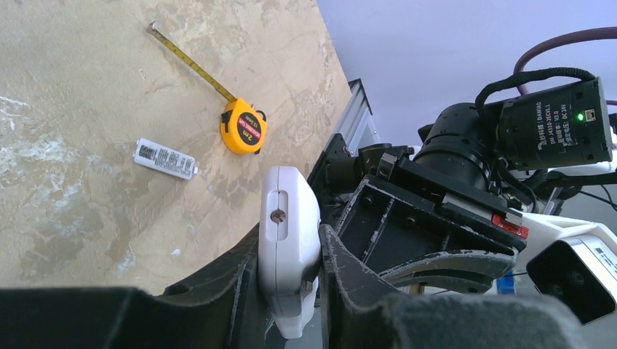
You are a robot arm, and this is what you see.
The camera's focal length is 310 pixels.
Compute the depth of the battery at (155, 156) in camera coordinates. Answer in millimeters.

286 millimeters.

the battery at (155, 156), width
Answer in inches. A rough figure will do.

Approximately 1 inch.

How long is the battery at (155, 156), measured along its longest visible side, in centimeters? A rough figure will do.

My estimate is 6 centimeters.

